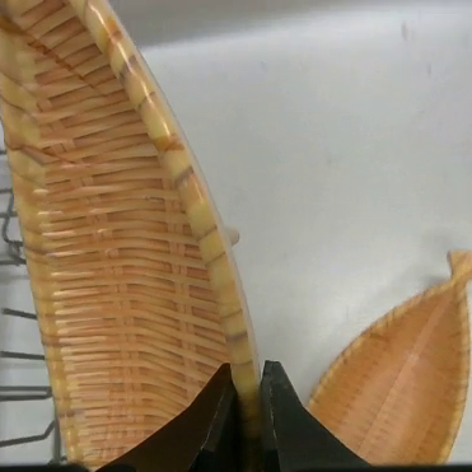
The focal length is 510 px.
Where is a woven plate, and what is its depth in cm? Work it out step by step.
Pixel: (391, 397)
Edge pixels: (381, 320), (463, 402)
Size in pixels = sqrt((463 - 381)^2 + (402 - 320)^2) = 116 px
Physical size ≈ 8.3 cm
Depth = focal length * physical size / size in pixels = 510 * 8.3 / 116 = 36.5 cm
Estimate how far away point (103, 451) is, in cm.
19.5
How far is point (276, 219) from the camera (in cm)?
43.5
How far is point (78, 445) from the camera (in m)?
0.195
